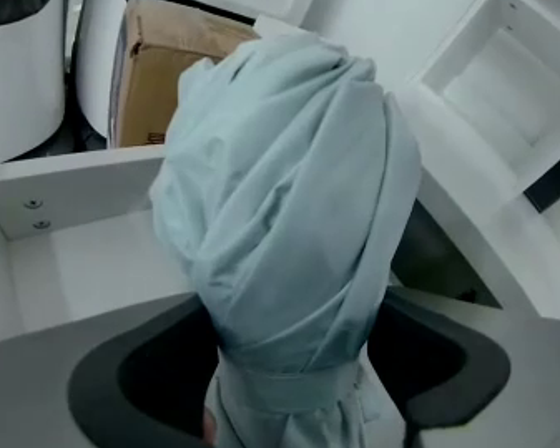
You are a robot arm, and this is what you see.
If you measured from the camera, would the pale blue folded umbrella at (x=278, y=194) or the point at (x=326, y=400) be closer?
pale blue folded umbrella at (x=278, y=194)

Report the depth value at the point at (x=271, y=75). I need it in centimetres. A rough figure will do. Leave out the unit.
6

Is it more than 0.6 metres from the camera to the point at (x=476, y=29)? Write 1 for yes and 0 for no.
0

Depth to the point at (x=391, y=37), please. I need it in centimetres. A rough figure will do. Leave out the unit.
54

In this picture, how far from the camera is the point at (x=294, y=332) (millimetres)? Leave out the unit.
75

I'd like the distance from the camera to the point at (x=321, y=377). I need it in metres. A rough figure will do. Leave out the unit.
0.08

